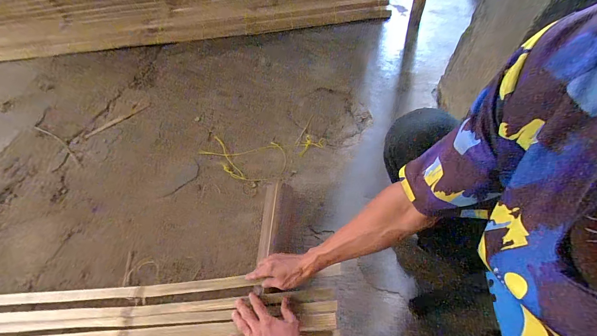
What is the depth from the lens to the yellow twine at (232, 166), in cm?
78.7
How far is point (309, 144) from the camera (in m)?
0.79
